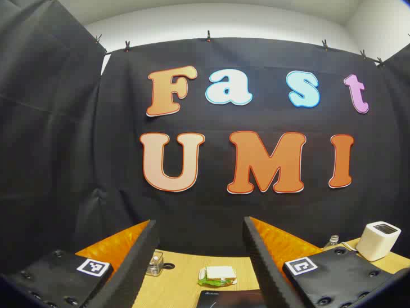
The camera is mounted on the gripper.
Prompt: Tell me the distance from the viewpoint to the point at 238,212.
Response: 79.3 cm

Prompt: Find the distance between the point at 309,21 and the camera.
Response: 106.5 cm

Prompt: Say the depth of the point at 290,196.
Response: 76.4 cm

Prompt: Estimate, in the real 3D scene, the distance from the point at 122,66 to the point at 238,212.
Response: 119.2 cm

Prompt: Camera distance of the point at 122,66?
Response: 95.8 cm

